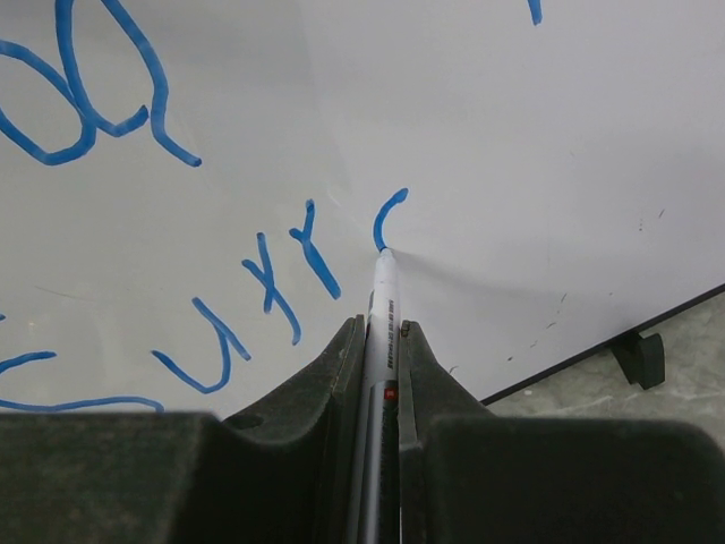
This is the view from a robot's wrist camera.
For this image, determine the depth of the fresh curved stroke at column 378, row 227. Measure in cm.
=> That's 18.2 cm.
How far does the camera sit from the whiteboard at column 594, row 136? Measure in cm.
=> That's 18.1 cm.
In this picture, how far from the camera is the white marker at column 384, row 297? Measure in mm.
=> 156 mm from the camera.
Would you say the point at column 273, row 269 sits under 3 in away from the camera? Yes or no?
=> No
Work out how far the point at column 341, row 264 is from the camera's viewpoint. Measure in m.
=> The point at column 341, row 264 sits about 0.188 m away.
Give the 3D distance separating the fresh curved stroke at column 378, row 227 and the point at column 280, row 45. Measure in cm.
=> I get 7.0 cm.
